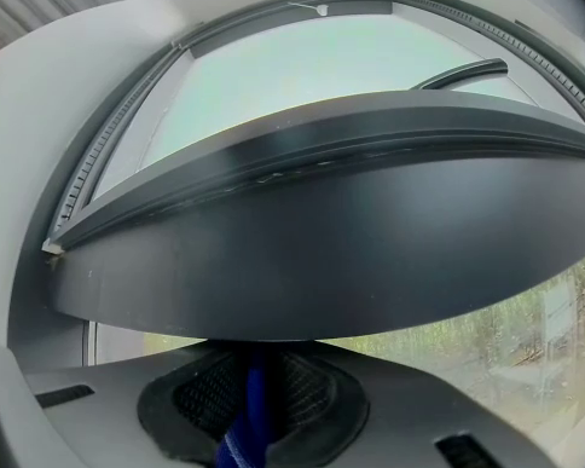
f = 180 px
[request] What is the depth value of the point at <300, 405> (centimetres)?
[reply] 6.9
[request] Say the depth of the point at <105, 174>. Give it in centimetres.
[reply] 18.1
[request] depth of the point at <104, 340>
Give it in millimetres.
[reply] 156
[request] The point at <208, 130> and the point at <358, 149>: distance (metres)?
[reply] 0.227
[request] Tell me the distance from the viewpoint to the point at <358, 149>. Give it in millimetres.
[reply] 95
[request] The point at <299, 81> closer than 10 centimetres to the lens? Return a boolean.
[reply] false
